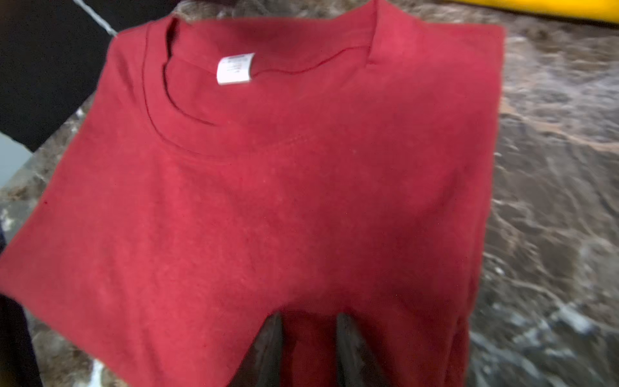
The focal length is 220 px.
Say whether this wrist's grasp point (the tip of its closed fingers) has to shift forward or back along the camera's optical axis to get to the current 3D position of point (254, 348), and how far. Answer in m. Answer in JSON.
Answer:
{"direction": "back", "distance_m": 0.024}

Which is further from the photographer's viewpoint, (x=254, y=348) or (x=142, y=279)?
(x=142, y=279)

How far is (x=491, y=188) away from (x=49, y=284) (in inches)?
9.65

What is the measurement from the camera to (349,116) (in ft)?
0.385

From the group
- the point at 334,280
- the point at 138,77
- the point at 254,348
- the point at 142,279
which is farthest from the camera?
the point at 138,77

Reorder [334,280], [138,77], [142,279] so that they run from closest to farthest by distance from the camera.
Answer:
[334,280] < [142,279] < [138,77]

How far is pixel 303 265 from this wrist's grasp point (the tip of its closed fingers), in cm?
2.2

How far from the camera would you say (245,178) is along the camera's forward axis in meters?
0.120

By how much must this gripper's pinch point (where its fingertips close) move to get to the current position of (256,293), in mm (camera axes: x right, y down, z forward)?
(-23, -10, 3)

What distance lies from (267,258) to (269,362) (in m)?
0.040

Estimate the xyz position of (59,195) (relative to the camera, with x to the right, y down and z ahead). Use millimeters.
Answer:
(-174, -2, 152)

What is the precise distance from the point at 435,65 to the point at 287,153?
0.090 metres

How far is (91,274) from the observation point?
124 mm

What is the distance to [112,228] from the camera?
0.131 meters

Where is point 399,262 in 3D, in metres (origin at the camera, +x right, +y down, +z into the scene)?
(0.039, 0.026, 0.091)

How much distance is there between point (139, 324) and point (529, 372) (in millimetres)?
170

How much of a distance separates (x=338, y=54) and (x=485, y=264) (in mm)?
130

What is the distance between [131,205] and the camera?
133mm

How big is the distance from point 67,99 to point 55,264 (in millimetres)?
172

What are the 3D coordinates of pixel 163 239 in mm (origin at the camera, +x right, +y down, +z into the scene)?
(-79, 22, 120)

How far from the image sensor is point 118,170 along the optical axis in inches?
5.81

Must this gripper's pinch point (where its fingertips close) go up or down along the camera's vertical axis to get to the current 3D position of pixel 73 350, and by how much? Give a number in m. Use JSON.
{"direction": "down", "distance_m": 0.033}

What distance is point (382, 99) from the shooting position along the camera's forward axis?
11.7cm

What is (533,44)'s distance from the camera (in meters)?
0.118

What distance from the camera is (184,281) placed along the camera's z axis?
108 millimetres

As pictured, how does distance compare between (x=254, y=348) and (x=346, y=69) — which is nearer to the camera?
(x=254, y=348)

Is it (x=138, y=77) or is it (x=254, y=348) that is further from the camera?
(x=138, y=77)
